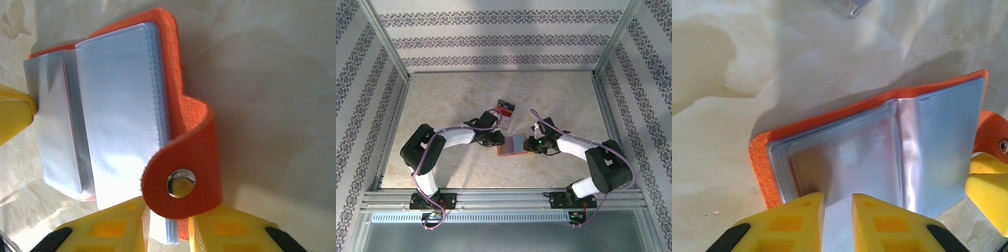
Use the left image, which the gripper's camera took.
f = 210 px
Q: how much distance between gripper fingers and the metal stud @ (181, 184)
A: 37 millimeters
